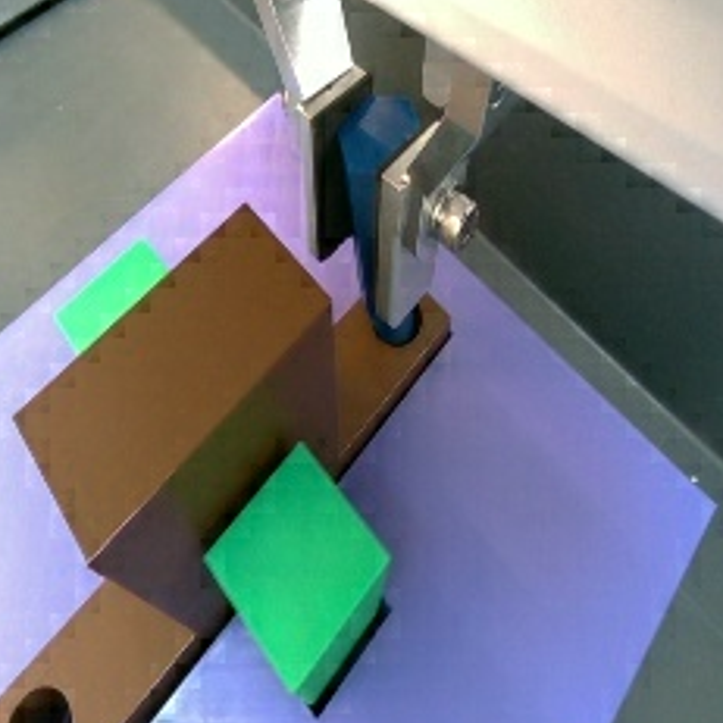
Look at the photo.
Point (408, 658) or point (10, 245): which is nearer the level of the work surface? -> Point (10, 245)
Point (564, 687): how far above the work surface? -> Approx. 5.4 cm
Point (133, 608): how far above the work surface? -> Approx. 6.5 cm
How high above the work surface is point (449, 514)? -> Approx. 5.3 cm
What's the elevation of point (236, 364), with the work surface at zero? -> Approx. 13.2 cm
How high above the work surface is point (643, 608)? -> Approx. 5.4 cm
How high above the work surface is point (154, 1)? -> Approx. 0.0 cm
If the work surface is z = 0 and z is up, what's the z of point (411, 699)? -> Approx. 5.4 cm
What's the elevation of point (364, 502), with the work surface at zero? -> Approx. 5.4 cm
